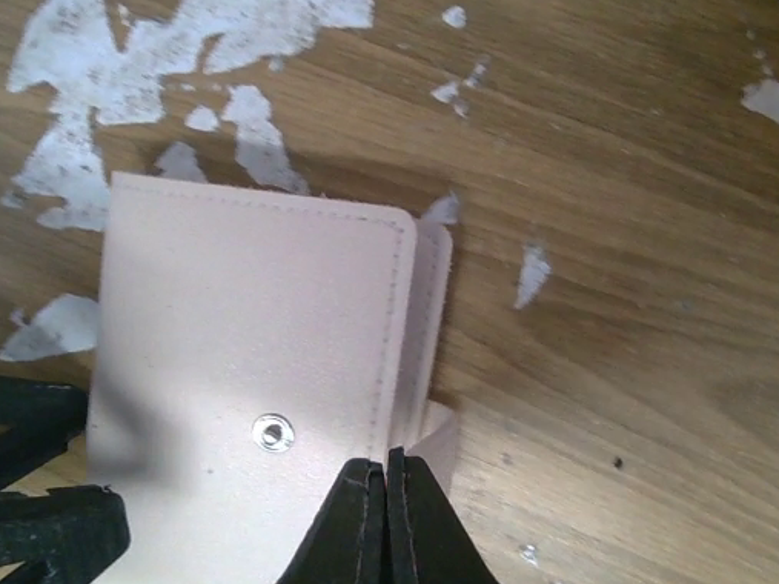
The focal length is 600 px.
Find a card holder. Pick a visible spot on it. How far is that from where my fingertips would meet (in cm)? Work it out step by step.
Where the fingertips would meet: at (386, 491), depth ≈ 9.6 cm
Card holder: at (269, 335), depth ≈ 12.9 cm
Forward = object depth − fingertip depth = 12.9 − 9.6 = 3.3 cm
Right of the fingertips ≈ -2.5 cm
Down from the fingertips ≈ -2.2 cm
Distance = √(forward² + right² + down²) = √(3.3² + (-2.5)² + (-2.2)²) = 4.7 cm
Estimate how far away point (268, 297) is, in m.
0.128
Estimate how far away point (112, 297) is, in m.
0.138
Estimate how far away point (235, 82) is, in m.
0.141
